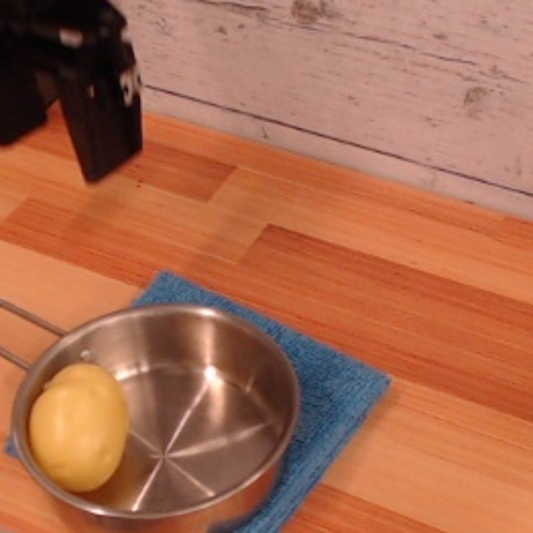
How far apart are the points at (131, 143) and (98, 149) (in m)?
0.023
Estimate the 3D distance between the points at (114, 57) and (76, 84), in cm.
1.6
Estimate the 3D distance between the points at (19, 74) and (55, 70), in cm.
4.9
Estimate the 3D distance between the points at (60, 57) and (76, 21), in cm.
2.3
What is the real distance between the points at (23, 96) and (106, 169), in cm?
6.6
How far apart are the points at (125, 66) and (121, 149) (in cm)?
4.3
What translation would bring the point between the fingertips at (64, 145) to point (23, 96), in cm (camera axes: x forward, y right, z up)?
1.0, -1.8, 2.1
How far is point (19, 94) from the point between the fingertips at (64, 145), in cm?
3.0
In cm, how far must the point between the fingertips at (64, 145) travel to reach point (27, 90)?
3.1
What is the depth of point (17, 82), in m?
0.494
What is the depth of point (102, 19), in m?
0.424
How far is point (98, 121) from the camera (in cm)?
44.1
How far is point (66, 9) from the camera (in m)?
0.434
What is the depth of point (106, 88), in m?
0.436
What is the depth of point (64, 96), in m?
0.439
